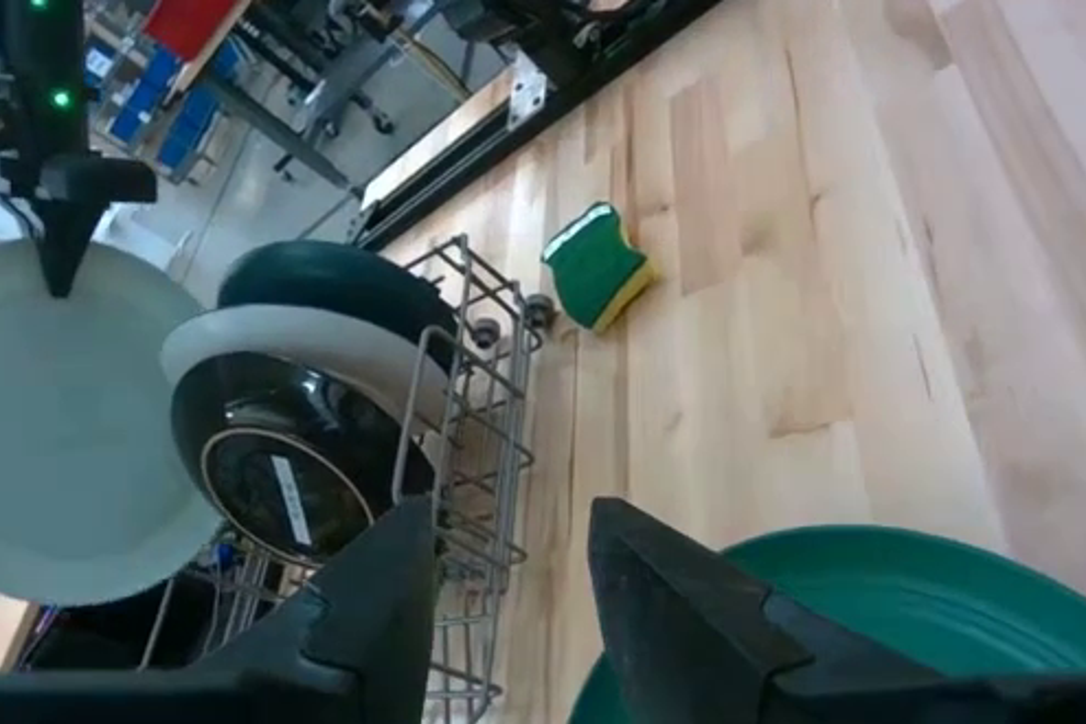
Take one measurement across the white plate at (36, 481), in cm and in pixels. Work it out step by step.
True size ≈ 26.6 cm
Edges: (21, 241), (58, 601)
Size in the image = √((58 - 21)² + (601 - 241)²) = 362 px
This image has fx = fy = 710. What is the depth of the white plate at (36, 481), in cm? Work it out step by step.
Distance from the camera = focal length × true size / size in the image = 710 × 26.6 / 362 = 52.2 cm
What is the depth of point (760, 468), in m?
0.374
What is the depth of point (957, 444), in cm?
30.9
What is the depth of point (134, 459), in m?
0.557
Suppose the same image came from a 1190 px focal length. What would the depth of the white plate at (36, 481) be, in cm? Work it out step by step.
Distance from the camera = focal length × true size / size in the image = 1190 × 26.6 / 362 = 87.4 cm
